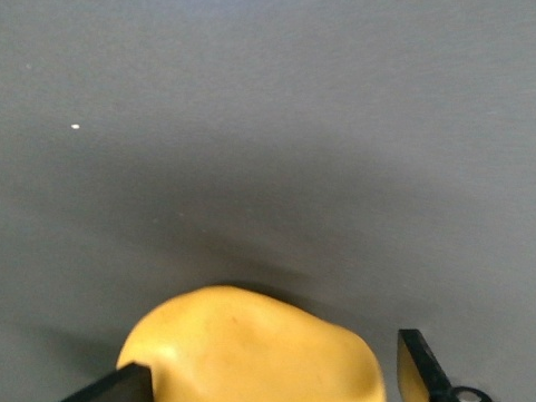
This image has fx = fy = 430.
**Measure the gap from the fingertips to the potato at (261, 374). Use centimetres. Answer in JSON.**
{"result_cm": 2.9}

